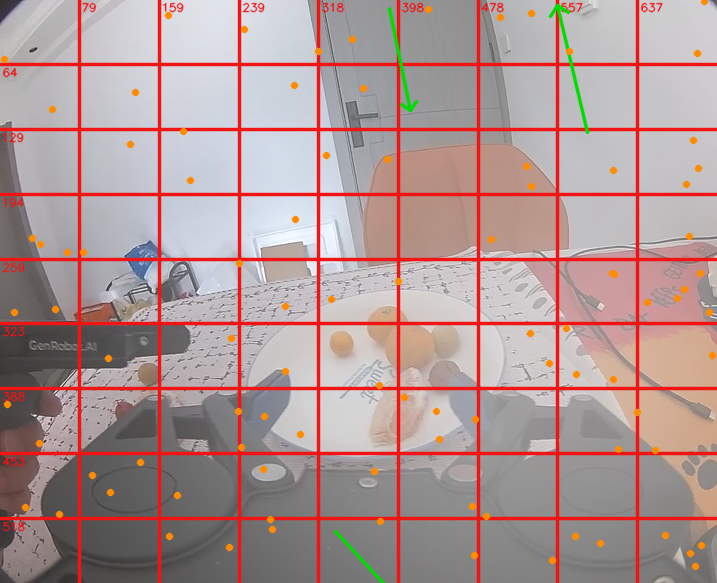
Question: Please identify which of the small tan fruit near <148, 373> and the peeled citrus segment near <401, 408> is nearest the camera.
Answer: the peeled citrus segment

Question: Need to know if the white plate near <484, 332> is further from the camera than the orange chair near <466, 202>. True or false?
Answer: false

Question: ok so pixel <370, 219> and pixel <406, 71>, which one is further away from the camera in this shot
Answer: pixel <406, 71>

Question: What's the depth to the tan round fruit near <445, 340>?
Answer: 27.5 cm

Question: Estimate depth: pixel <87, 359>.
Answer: 11.4 cm

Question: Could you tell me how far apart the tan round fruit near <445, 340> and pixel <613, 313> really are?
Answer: 21.2 cm

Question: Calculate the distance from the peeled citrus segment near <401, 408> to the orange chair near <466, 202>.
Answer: 63.0 cm

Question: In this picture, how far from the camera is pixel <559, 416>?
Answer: 7.6 cm

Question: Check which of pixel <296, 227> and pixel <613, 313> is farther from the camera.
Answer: pixel <296, 227>

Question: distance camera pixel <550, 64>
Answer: 87.6 cm

